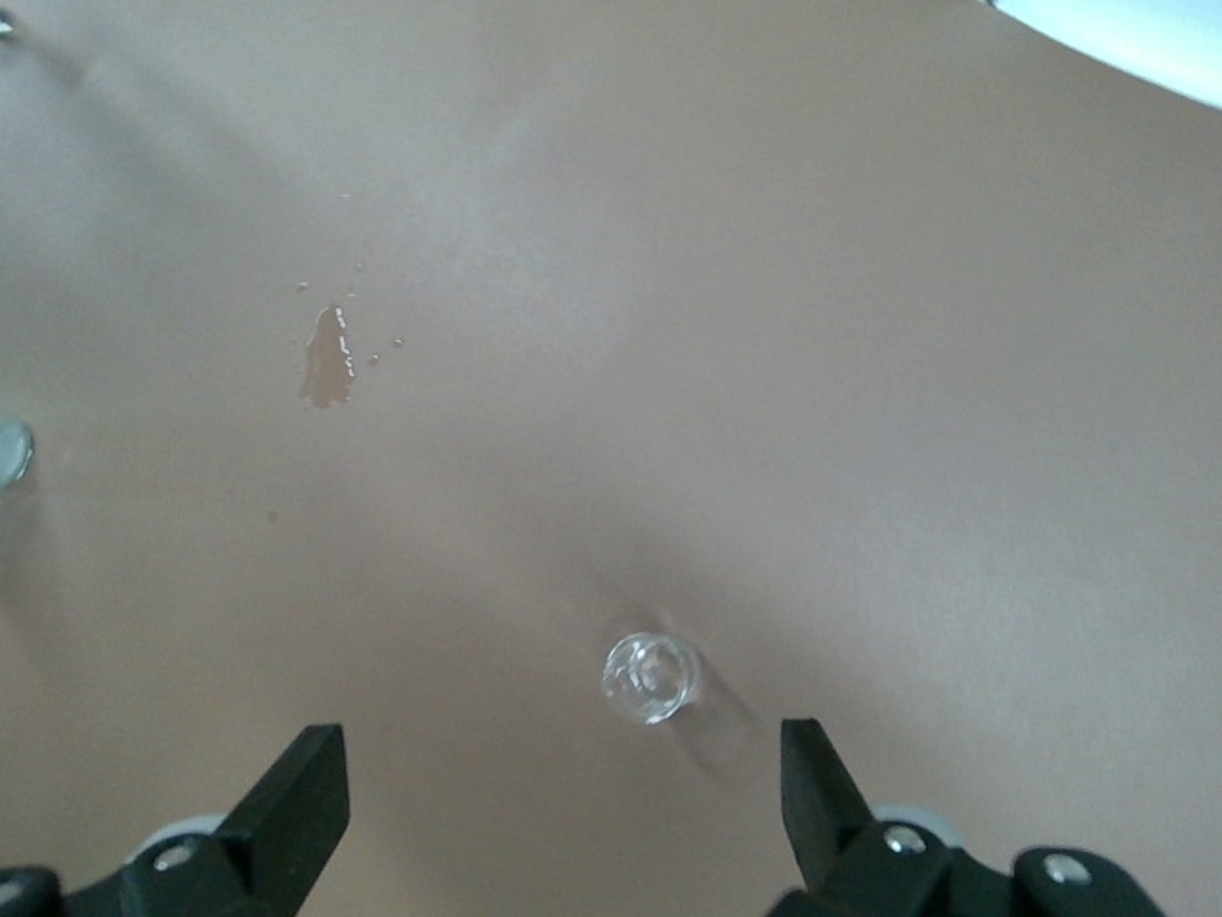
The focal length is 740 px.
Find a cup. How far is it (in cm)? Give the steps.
Location: (653, 679)
Edges: (602, 679), (703, 679)
Apparent size = 703 - 602 = 101 px
Actual size ~ 6.8 cm
Depth = focal length * actual size / apparent size = 740 * 6.8 / 101 = 49.8 cm
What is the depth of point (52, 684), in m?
0.666
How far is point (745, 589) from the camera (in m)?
0.474
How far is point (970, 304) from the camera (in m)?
0.461
